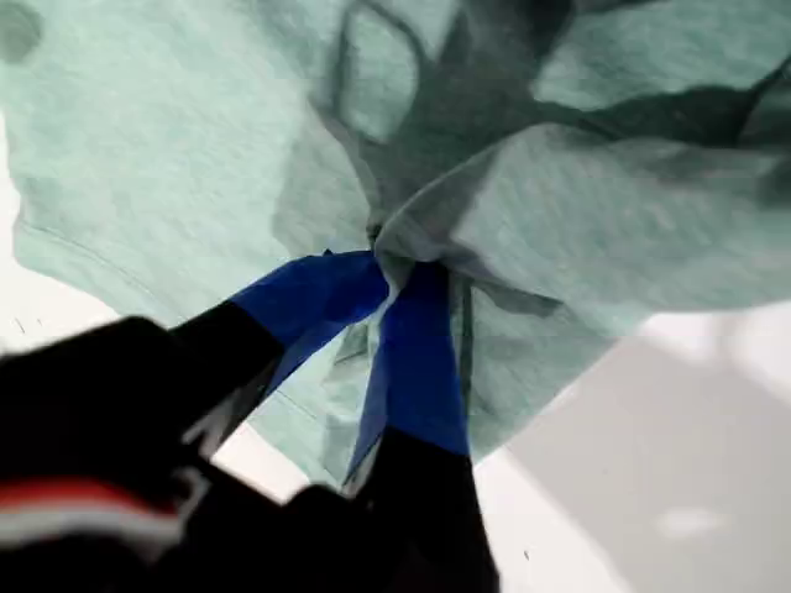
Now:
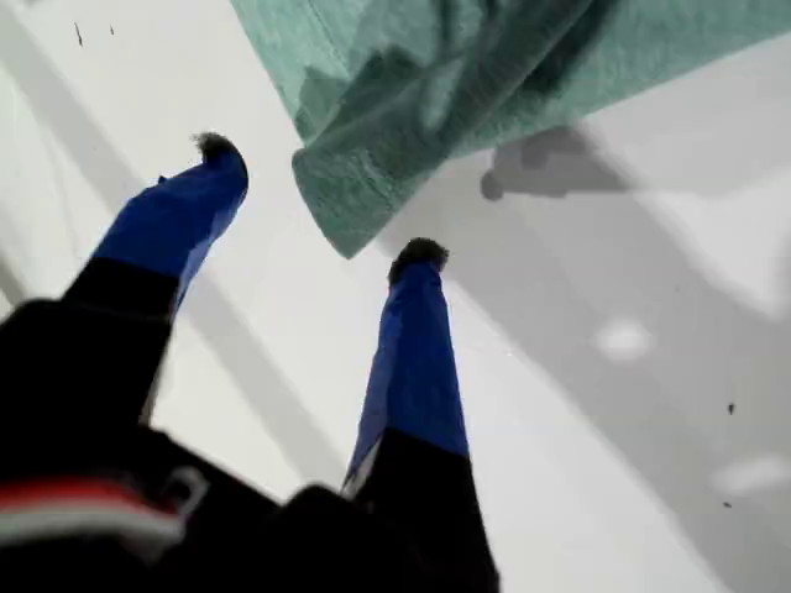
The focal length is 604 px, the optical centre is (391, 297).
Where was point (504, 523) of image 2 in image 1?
out of view
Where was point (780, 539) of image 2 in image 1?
out of view
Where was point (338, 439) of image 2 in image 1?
out of view
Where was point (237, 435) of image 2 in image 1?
out of view
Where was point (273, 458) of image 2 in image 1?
out of view
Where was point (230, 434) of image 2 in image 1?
out of view
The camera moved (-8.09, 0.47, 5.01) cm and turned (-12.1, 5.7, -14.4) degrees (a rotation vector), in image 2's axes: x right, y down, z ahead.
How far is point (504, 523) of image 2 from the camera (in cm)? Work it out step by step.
Same point in image 1: out of view, so can't triangulate
Estimated depth ~ 19.1 cm
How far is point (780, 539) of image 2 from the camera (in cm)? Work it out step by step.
Same point in image 1: out of view, so can't triangulate
Estimated depth ~ 13.9 cm
